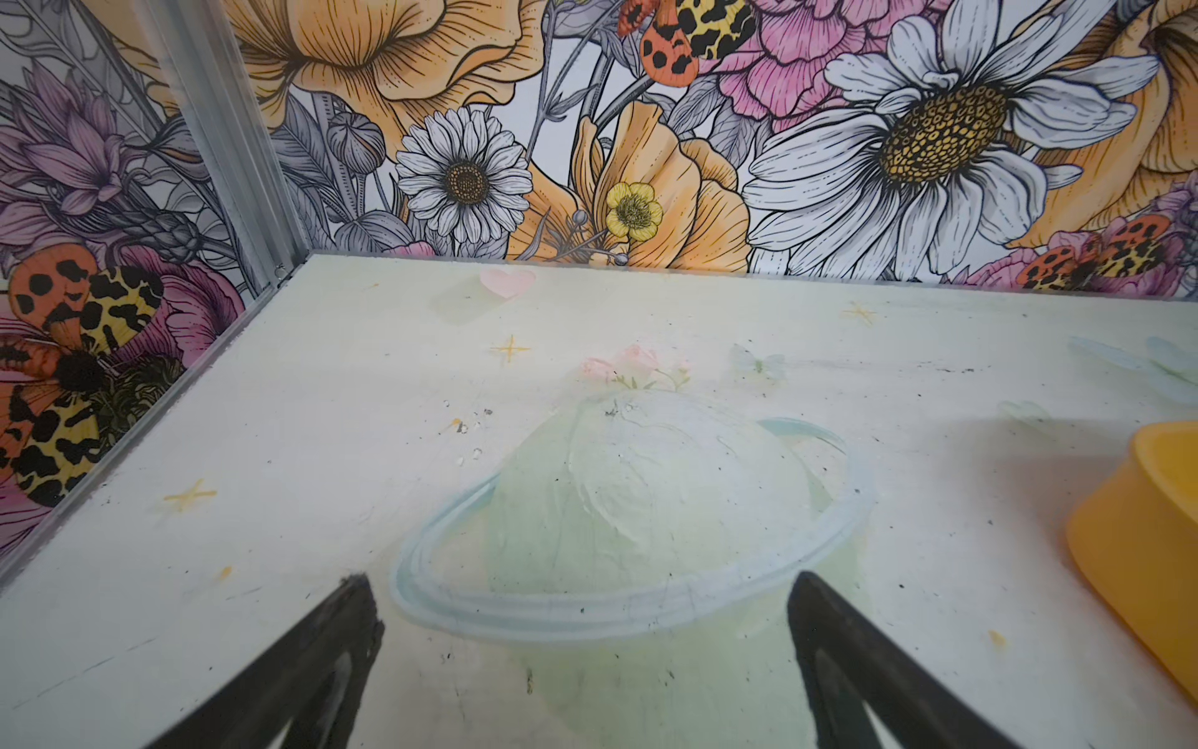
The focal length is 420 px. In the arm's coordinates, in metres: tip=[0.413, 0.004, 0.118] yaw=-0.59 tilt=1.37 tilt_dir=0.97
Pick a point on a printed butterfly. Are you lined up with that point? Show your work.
Printed butterfly: pixel (89, 308)
Going straight down, the gripper lands at: (565, 737)
Offset right in the picture ≈ -0.314 m
Offset up in the picture ≈ 0.193 m
Picture right, in the arm's axes = (cos(yaw), sin(yaw)) = (cos(-0.59), sin(-0.59)) = (0.831, -0.556)
Picture up, in the arm's axes = (-sin(yaw), cos(yaw)) = (0.556, 0.831)
Move = offset right × picture right + offset up × picture up = -0.314 × (0.831, -0.556) + 0.193 × (0.556, 0.831) = (-0.154, 0.335) m
Target = tip + move = (0.413, 0.004) + (-0.154, 0.335) = (0.259, 0.339) m
Distance to move = √((-0.154)² + 0.335²) = 0.369 m
Lined up (within 0.02 m)? 0.369 ≥ 0.02, so no
